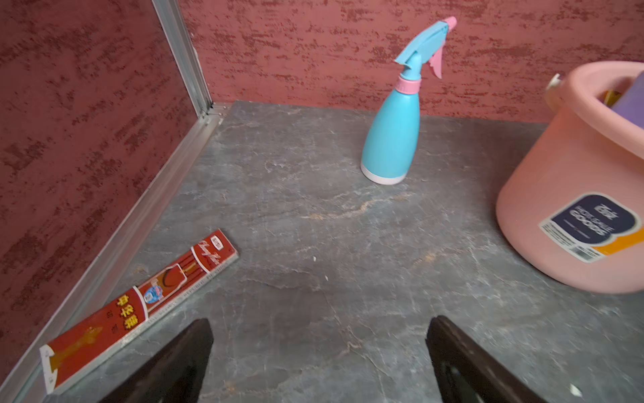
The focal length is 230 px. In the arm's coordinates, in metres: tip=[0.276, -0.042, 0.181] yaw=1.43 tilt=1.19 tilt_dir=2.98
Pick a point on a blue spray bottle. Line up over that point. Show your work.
Blue spray bottle: pixel (392, 137)
Spot straight below the gripper: (313, 376)
Error right in the image ~ 0.110 m
Error up in the image ~ 0.254 m
Image right, in the arm's axes = (cos(yaw), sin(yaw)) = (cos(1.43), sin(1.43)) = (0.140, 0.990)
Image up, in the arm's axes = (-sin(yaw), cos(yaw)) = (-0.990, 0.140)
Move = error right * image right + error up * image up = 0.110 * (0.140, 0.990) + 0.254 * (-0.990, 0.140) = (-0.236, 0.144) m
Goal = tip + move = (0.276, -0.042) + (-0.236, 0.144) = (0.040, 0.102) m
Length of the move = sqrt((-0.236)**2 + 0.144**2) = 0.276 m
Already lined up (within 0.02 m)? 0.276 >= 0.02, so no
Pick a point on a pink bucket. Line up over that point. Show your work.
Pink bucket: pixel (571, 197)
Spot straight below the gripper: (313, 376)
Error right in the image ~ 0.259 m
Error up in the image ~ 0.126 m
Image right, in the arm's axes = (cos(yaw), sin(yaw)) = (cos(1.43), sin(1.43)) = (0.140, 0.990)
Image up, in the arm's axes = (-sin(yaw), cos(yaw)) = (-0.990, 0.140)
Move = error right * image right + error up * image up = 0.259 * (0.140, 0.990) + 0.126 * (-0.990, 0.140) = (-0.088, 0.274) m
Goal = tip + move = (0.276, -0.042) + (-0.088, 0.274) = (0.188, 0.232) m
Length of the move = sqrt((-0.088)**2 + 0.274**2) = 0.288 m
Already lined up (within 0.02 m)? 0.288 >= 0.02, so no
